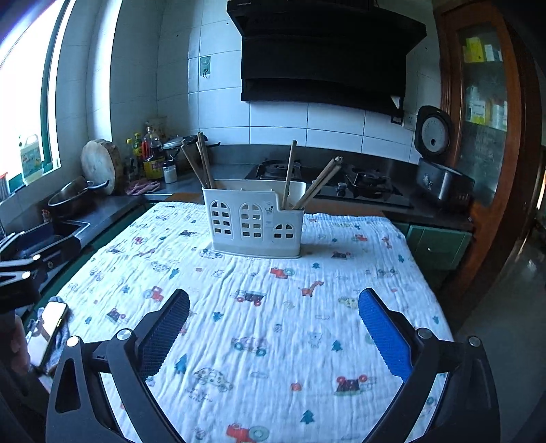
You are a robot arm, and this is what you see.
Say the depth of the point at (442, 254). No need to be exact. Answer: 28 inches.
I want to know how far the point at (411, 151) is from the camera. No need to be exact. Answer: 40 inches.
quick q: the point at (231, 59) under 17 inches from the cam? Return a boolean. Answer: False
Is the point at (311, 299) nearer the camera than the point at (314, 325), or is it the reverse? Answer: The point at (314, 325).
What distance separates the point at (369, 385) from the camera? No need to be exact. Answer: 8 inches.
Please verify whether the lens is less than 26 inches from the point at (222, 155). Return a boolean. Answer: False
